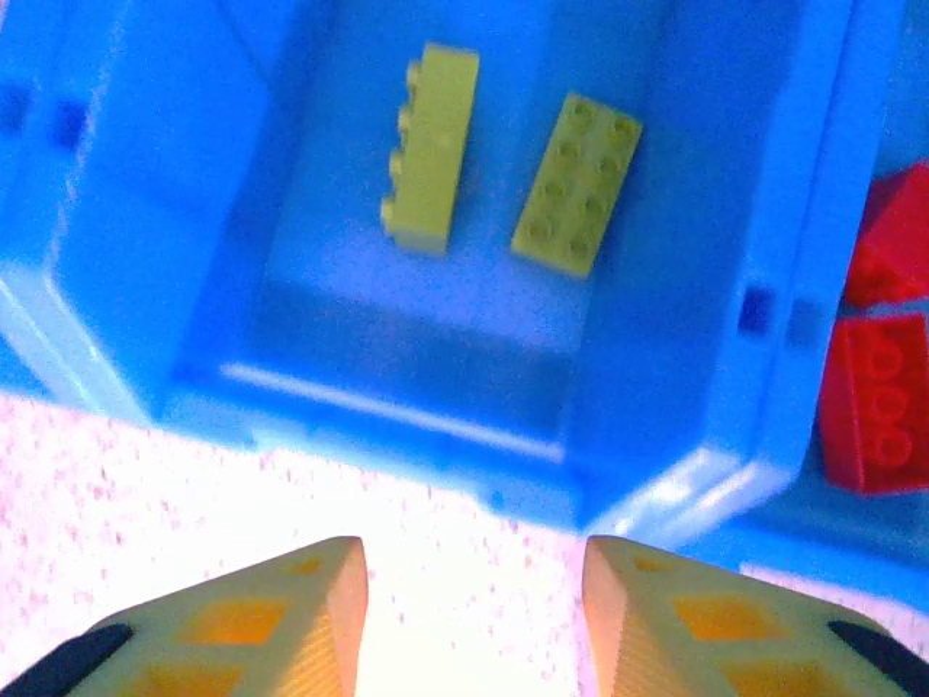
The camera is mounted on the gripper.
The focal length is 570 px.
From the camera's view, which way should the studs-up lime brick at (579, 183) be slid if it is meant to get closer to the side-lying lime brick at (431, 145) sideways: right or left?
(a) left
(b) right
a
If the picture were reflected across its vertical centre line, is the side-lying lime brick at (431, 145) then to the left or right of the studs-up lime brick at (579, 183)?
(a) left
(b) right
b
